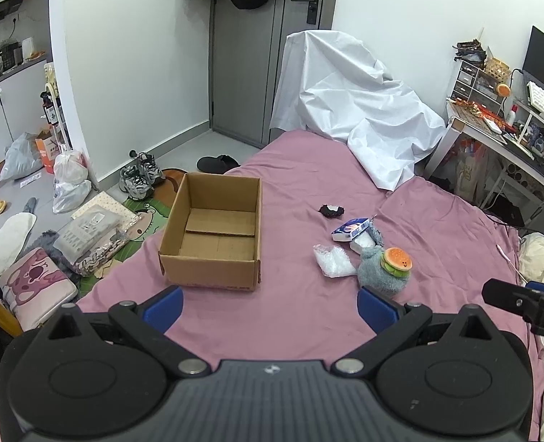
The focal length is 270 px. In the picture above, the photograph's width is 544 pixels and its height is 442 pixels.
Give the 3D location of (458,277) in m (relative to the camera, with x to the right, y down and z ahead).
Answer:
(0.406, 0.122, 0.473)

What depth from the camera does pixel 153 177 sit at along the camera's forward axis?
127.1 cm

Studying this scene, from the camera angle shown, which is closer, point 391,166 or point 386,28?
point 391,166

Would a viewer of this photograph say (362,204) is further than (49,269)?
No

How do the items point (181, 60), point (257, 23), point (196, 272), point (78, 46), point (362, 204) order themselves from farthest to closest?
point (181, 60), point (257, 23), point (78, 46), point (362, 204), point (196, 272)

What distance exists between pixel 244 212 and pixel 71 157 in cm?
110.8

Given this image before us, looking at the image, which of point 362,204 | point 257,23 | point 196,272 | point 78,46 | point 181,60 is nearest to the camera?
point 196,272

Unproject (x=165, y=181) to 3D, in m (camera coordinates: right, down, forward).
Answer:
(-0.567, -0.210, 1.346)

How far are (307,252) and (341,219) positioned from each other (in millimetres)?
124

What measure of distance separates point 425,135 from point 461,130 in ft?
0.558

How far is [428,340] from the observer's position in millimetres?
80

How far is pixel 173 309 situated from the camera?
4.67 inches

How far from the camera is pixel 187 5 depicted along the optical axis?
108.2cm

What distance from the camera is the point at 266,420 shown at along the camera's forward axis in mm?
42

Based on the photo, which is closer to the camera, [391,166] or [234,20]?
[391,166]

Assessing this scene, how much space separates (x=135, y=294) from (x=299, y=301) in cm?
28.5

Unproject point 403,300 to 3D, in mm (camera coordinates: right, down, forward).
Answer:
(238, 143, 430)

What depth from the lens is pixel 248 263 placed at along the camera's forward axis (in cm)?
38.0

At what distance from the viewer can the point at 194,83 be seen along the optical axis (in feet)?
4.873

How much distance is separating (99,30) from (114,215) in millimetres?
886

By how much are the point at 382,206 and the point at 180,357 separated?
0.630 metres

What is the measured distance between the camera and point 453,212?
2.070 ft

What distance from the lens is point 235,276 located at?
1.330 feet
